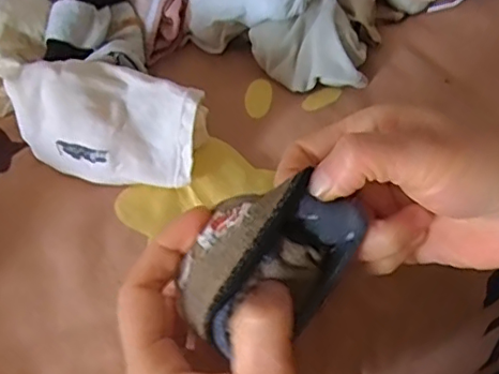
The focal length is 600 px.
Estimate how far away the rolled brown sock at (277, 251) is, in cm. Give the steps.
Edges: (311, 169), (195, 334)
Physical span ≈ 8.1 cm
Span in pixels = √((311 − 195)² + (334 − 169)²) = 202 px
Depth = focal length × physical span ÷ span in pixels = 600 × 8.1 ÷ 202 = 24.1 cm
